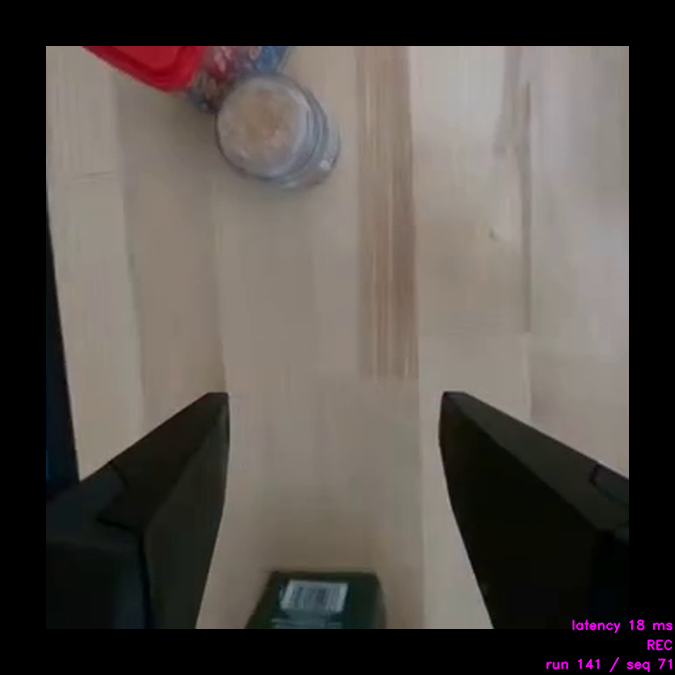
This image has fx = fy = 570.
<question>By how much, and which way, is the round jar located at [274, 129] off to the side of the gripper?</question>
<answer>0.013 metres to the left</answer>
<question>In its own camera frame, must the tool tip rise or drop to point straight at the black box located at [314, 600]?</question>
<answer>down</answer>
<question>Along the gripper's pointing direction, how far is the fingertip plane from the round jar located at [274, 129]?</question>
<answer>0.113 metres</answer>
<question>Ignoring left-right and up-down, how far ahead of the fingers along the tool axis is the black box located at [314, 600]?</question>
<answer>0.105 metres</answer>
